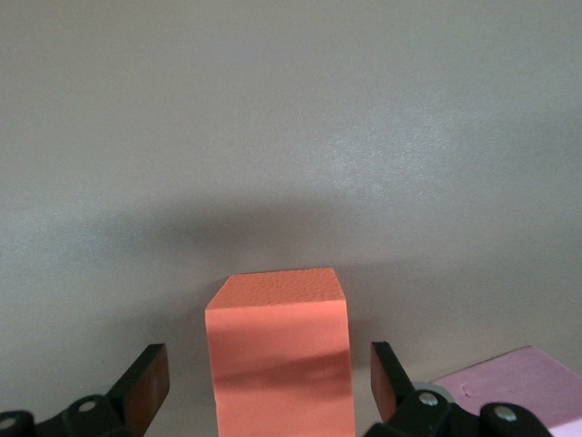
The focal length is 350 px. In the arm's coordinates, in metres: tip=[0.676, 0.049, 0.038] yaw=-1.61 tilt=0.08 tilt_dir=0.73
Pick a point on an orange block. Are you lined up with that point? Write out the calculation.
Orange block: at (277, 350)
Spot straight below the gripper: (270, 348)
Error right in the picture ~ 0.006 m
Error up in the picture ~ 0.006 m
Picture right, in the arm's axes = (cos(yaw), sin(yaw)) = (cos(-1.61), sin(-1.61)) = (-0.039, -0.999)
Picture up, in the arm's axes = (-sin(yaw), cos(yaw)) = (0.999, -0.039)
Move = error right * picture right + error up * picture up = 0.006 * (-0.039, -0.999) + 0.006 * (0.999, -0.039) = (0.006, -0.006) m
Target = tip + move = (0.676, 0.049) + (0.006, -0.006) = (0.682, 0.043) m
Length of the move = sqrt(0.006**2 + (-0.006)**2) = 0.008 m
Lined up (within 0.02 m)? 0.008 < 0.02, so yes
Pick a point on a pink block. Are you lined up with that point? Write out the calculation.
Pink block: at (509, 387)
Spot straight below the gripper: (270, 348)
Error right in the picture ~ 0.120 m
Error up in the picture ~ -0.028 m
Picture right, in the arm's axes = (cos(yaw), sin(yaw)) = (cos(-1.61), sin(-1.61)) = (-0.039, -0.999)
Picture up, in the arm's axes = (-sin(yaw), cos(yaw)) = (0.999, -0.039)
Move = error right * picture right + error up * picture up = 0.120 * (-0.039, -0.999) + (-0.028) * (0.999, -0.039) = (-0.033, -0.119) m
Target = tip + move = (0.676, 0.049) + (-0.033, -0.119) = (0.643, -0.070) m
Length of the move = sqrt((-0.033)**2 + (-0.119)**2) = 0.123 m
Lined up (within 0.02 m)? 0.123 >= 0.02, so no
